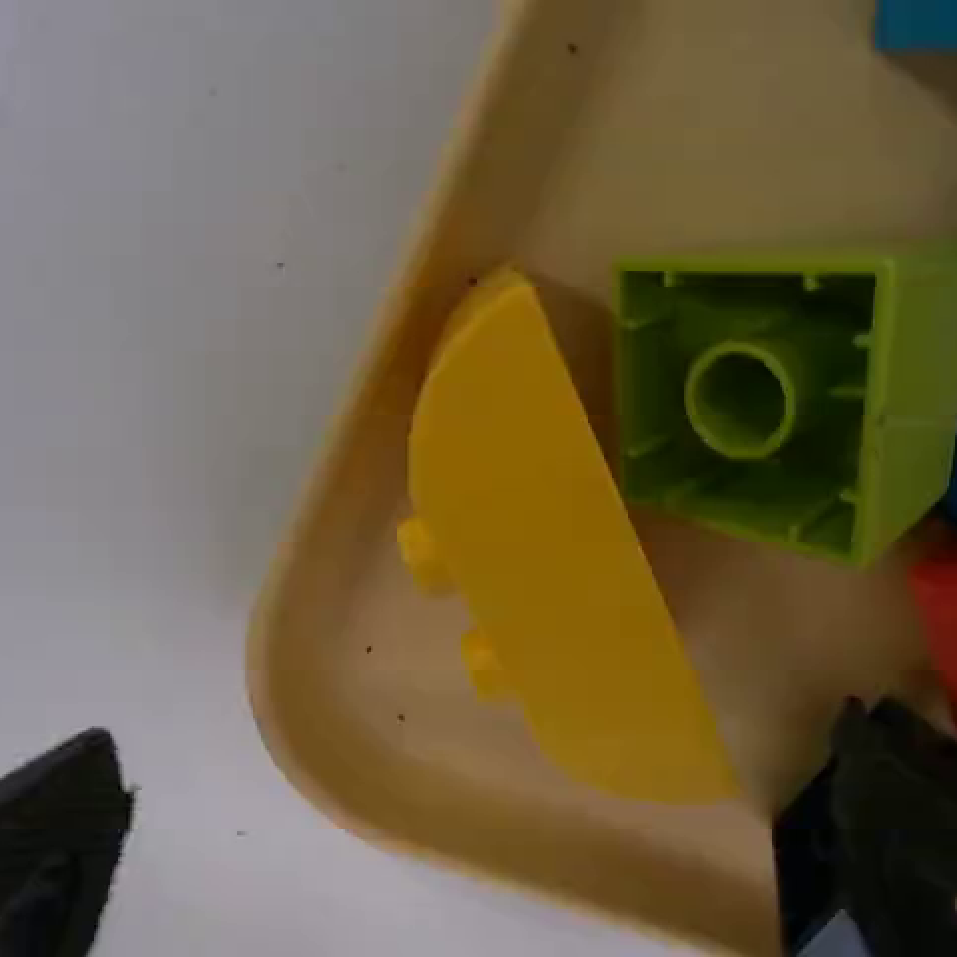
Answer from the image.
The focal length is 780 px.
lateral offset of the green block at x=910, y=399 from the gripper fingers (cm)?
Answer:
Right by 4.5 centimeters.
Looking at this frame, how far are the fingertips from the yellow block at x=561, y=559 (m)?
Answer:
~0.029 meters.
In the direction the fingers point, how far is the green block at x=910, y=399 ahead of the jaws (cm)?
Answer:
~0.7 centimeters.
